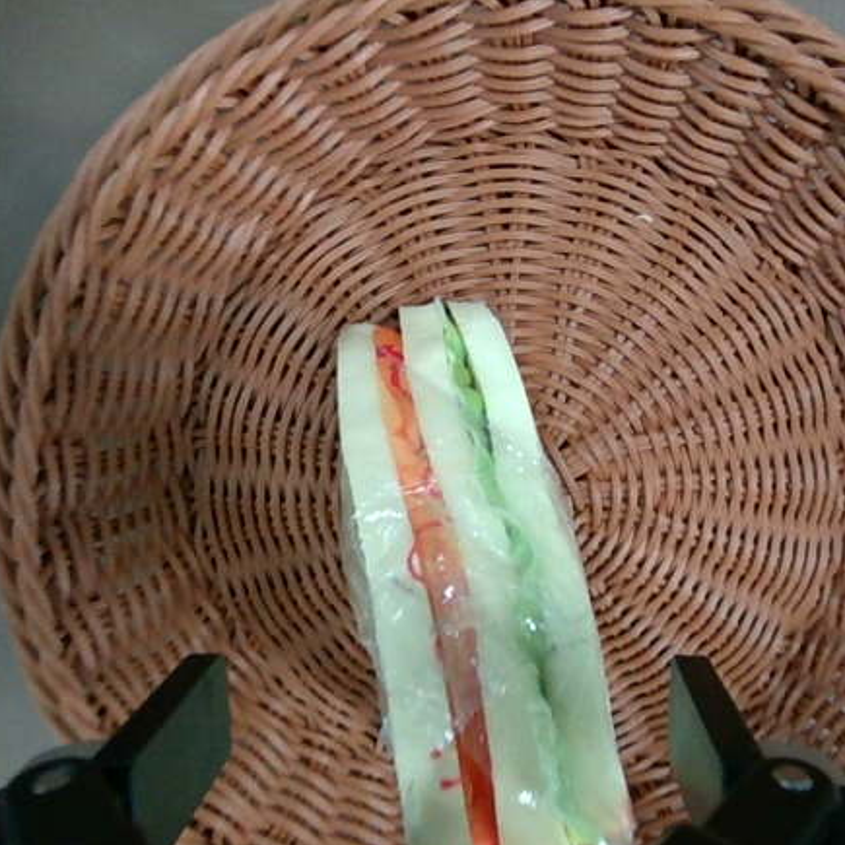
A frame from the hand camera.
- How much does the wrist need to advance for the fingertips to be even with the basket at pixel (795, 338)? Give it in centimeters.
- 8.6 cm
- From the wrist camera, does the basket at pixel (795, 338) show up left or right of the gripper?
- Right
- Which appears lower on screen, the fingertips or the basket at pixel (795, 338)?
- The fingertips
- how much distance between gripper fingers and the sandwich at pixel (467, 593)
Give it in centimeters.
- 1.6 cm
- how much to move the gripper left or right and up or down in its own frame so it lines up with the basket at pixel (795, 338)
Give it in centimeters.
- 10.3 cm right and 6.7 cm up
